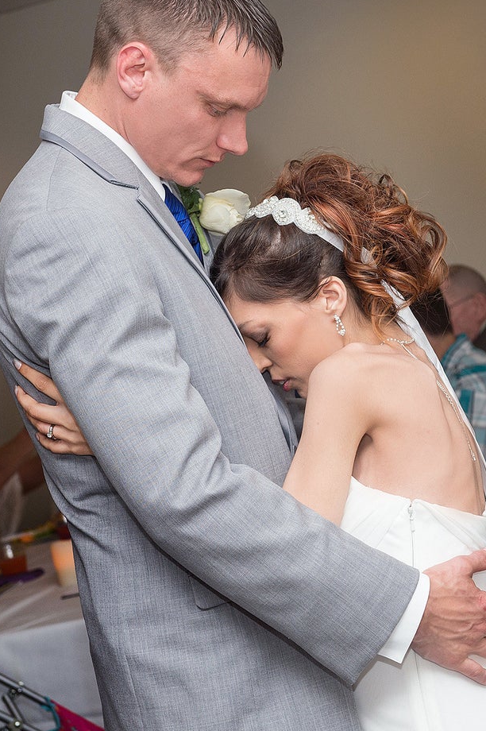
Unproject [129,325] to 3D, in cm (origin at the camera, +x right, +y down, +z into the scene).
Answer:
(-15, -5, 122)

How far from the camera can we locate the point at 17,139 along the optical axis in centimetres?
553

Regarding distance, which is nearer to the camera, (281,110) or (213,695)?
(213,695)

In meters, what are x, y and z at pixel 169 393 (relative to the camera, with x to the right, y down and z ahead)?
(-0.10, 0.04, 1.22)

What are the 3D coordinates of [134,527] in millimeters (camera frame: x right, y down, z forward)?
(-165, 248, 1387)

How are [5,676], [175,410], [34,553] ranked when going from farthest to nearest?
[34,553]
[5,676]
[175,410]

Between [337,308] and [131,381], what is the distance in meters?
0.53

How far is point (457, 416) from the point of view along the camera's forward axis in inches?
64.5

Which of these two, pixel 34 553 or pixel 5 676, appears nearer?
pixel 5 676

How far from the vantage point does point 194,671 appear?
1353 mm

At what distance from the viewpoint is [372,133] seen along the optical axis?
4.99 meters

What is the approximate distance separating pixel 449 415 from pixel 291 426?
28cm

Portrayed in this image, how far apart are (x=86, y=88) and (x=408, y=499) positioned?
2.90ft

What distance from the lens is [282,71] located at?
16.6 feet

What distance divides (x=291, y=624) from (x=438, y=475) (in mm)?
399

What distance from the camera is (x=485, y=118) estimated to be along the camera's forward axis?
486 centimetres

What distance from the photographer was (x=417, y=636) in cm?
134

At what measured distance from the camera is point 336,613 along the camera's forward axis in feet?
4.09

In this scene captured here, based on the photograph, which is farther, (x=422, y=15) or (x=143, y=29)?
(x=422, y=15)

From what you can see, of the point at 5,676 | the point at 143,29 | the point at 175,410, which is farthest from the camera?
the point at 5,676

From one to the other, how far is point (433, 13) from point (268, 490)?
419cm

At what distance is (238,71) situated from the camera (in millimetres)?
1478

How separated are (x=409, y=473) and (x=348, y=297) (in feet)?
1.13
